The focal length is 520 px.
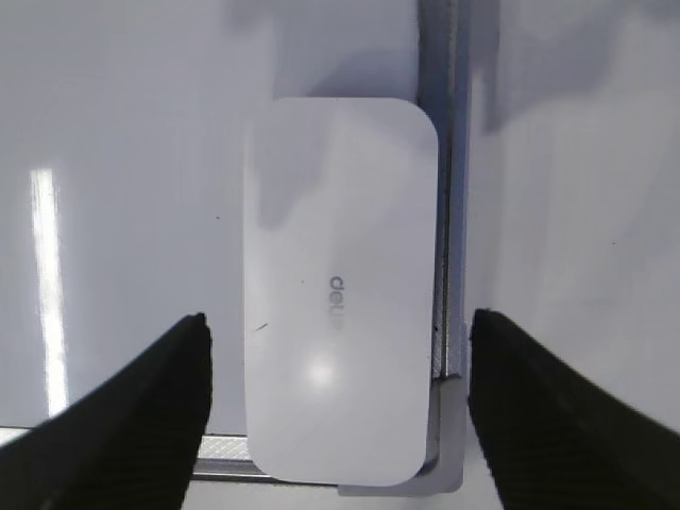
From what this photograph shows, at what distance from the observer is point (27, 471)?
64 mm

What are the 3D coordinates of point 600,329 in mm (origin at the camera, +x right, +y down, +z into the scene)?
(102, 37, 208)

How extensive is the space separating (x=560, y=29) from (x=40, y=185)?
0.673ft

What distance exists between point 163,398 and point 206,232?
0.386 ft

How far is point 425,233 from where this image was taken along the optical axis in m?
0.171

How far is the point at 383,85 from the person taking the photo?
19.1 cm

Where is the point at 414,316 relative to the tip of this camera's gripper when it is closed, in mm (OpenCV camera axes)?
(25, 1, 51)

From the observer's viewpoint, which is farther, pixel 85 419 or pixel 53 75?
pixel 53 75

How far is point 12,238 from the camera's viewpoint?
0.209 metres

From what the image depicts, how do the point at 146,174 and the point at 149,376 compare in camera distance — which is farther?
the point at 146,174

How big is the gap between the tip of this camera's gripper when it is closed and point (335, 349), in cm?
5.4

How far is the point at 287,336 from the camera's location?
173mm

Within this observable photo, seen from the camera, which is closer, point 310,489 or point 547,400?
point 547,400

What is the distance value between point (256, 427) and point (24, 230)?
122 millimetres

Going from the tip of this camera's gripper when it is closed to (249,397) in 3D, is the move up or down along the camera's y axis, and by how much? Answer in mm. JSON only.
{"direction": "down", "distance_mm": 29}

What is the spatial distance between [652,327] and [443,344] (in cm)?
8.4

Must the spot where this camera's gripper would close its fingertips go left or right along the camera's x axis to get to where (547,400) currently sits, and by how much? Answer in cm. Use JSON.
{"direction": "right", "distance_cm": 3.3}

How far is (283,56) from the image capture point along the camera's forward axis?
192 millimetres

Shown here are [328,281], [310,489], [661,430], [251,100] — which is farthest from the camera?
[310,489]

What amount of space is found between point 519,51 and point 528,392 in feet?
0.477

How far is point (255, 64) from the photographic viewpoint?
0.193m

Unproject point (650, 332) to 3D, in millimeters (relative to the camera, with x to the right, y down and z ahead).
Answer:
(121, 38, 207)

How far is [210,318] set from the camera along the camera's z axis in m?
0.208

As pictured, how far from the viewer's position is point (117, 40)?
0.195 m

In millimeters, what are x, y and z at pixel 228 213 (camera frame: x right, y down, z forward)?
(-44, -9, 201)

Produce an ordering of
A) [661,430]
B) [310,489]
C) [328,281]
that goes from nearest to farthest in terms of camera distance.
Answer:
[661,430]
[328,281]
[310,489]

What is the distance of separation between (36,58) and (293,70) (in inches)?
3.85
